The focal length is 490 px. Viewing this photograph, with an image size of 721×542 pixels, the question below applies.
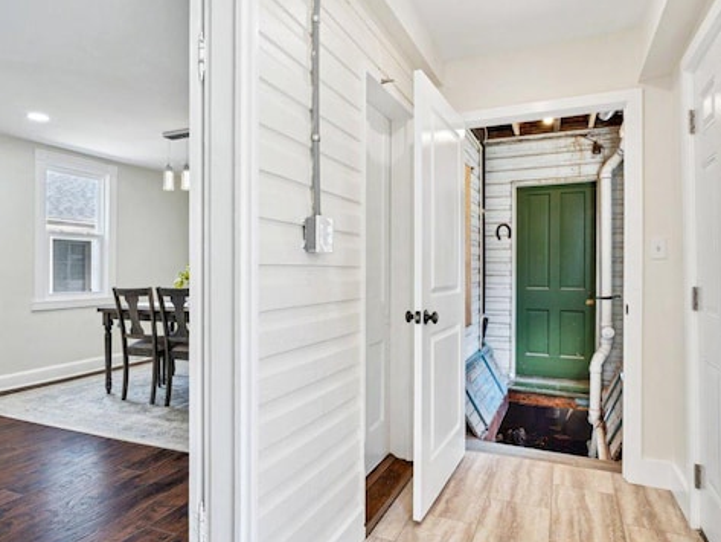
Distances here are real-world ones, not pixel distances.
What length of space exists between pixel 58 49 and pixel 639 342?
12.3 ft

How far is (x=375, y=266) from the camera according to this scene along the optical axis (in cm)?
282

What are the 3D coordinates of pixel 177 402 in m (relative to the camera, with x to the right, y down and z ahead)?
(-1.59, 1.13, 4.17)

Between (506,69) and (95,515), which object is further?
(506,69)

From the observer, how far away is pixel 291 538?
160 cm

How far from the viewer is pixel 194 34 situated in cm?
144

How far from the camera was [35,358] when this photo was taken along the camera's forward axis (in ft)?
15.6

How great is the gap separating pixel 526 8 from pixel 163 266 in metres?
5.26

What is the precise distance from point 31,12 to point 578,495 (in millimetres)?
3758

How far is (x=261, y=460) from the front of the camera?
1.44 metres

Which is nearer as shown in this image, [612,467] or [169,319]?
[612,467]

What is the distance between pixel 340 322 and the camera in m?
1.95

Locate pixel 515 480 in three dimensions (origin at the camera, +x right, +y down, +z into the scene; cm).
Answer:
(85, 115, 273)

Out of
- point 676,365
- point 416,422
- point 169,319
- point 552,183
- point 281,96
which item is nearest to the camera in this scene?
point 281,96

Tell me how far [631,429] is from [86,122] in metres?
4.73

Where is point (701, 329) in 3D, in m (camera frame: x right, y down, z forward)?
(1.50, 0.26, 2.22)

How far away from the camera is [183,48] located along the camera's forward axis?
2944 millimetres

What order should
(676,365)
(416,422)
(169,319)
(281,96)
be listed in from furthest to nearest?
(169,319) → (676,365) → (416,422) → (281,96)

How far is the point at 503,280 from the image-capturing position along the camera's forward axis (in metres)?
5.28

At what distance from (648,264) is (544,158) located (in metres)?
2.62

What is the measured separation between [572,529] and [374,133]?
2184 millimetres

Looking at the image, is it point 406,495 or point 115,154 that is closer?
point 406,495

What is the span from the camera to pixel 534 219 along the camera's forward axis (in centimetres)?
522
